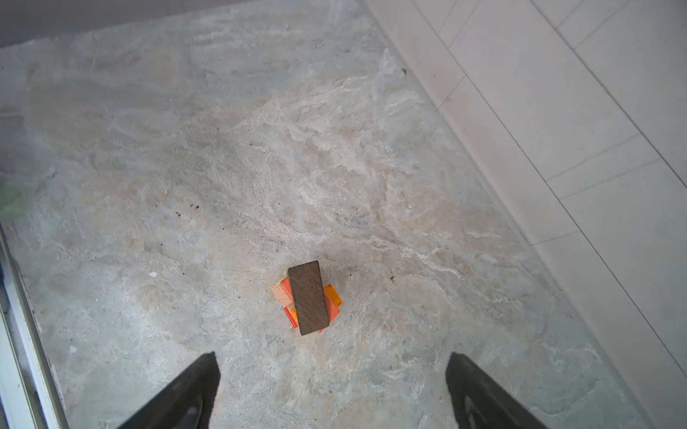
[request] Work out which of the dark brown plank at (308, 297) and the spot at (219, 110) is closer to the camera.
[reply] the dark brown plank at (308, 297)
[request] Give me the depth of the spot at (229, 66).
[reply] about 44.7 cm
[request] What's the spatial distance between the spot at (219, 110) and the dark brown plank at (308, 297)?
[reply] about 35.9 cm
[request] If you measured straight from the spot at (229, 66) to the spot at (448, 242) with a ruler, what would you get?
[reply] about 50.4 cm
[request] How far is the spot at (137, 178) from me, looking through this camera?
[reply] about 35.9 cm
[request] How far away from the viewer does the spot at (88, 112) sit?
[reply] about 37.2 cm
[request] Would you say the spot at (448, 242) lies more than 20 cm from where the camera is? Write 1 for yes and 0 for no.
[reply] 1
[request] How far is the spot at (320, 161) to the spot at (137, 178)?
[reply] about 28.1 cm
